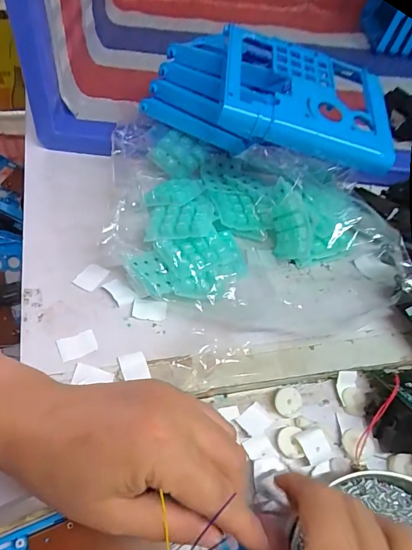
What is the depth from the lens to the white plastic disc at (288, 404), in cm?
30.8
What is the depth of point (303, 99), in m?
0.350
